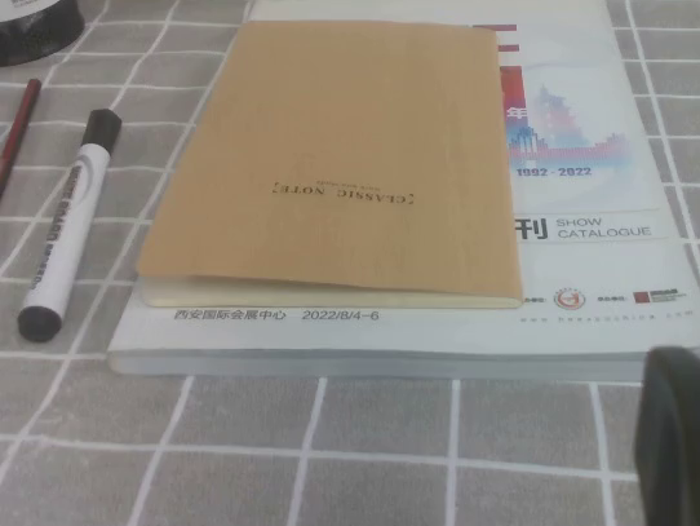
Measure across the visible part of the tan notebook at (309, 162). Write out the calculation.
Real size ~ 14.0 cm
Opposite edges: (180, 161), (508, 166)
Apparent size = sqrt((508 - 180)**2 + (166 - 161)**2) = 328 px
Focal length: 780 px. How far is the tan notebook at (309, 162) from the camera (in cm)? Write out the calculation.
Distance = focal length * real size / apparent size = 780 * 14.0 / 328 = 33.3 cm
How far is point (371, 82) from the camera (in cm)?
38.2
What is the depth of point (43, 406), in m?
0.271
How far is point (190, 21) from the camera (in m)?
0.490
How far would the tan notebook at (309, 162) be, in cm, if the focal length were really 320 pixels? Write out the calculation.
Distance = focal length * real size / apparent size = 320 * 14.0 / 328 = 13.7 cm
